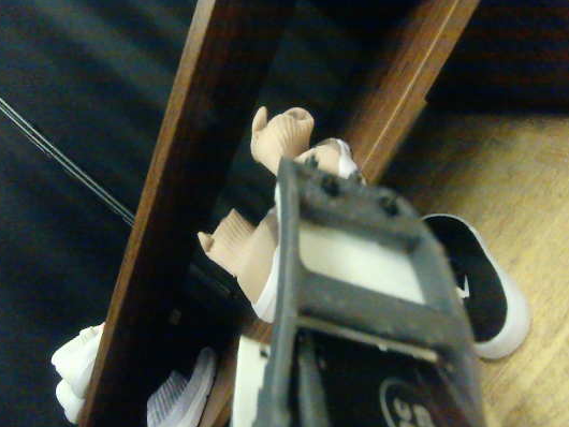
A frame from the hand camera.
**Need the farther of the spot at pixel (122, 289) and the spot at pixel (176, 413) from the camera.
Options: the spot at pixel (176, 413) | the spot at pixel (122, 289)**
the spot at pixel (176, 413)

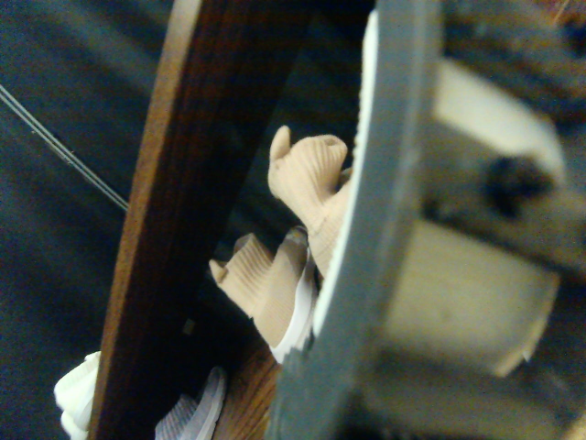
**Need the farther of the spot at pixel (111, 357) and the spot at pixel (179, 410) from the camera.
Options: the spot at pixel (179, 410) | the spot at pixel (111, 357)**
the spot at pixel (179, 410)

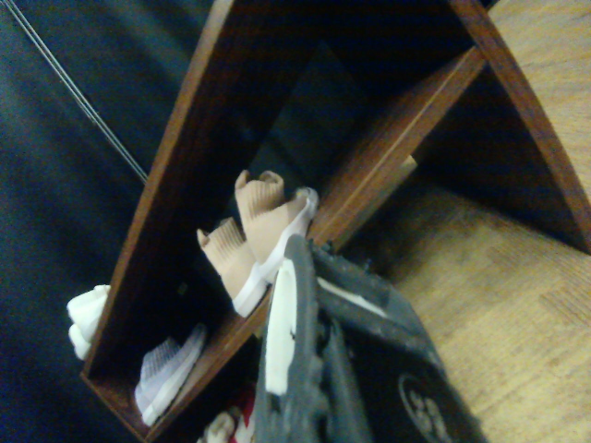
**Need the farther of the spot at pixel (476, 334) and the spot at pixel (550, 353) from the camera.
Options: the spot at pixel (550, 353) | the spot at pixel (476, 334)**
the spot at pixel (476, 334)

